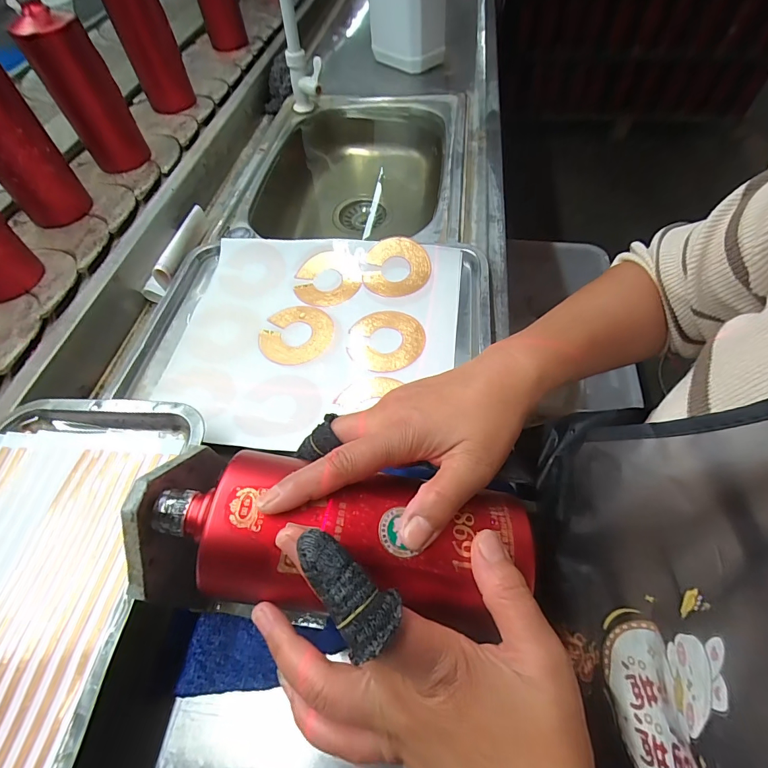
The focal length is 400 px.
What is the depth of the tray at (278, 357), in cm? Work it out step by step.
Edges: (141, 345), (487, 341)
Actual size: about 38.7 cm
Size in pixels = sqrt((487 - 141)^2 + (345 - 341)^2) = 346 px
Distance from the camera = focal length * actual size / size in pixels = 400 * 38.7 / 346 = 44.7 cm
